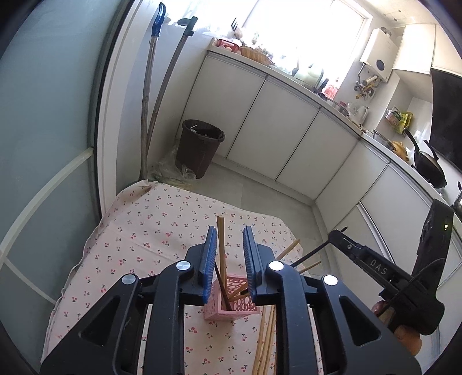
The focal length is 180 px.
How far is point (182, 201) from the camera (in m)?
0.52
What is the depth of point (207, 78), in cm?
95.5
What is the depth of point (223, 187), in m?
1.14
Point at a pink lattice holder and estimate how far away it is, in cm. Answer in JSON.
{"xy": [242, 307], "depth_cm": 28.8}
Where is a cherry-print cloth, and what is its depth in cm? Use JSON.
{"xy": [153, 221], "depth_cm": 42.4}
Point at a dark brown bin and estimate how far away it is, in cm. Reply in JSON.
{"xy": [198, 146], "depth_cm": 92.0}
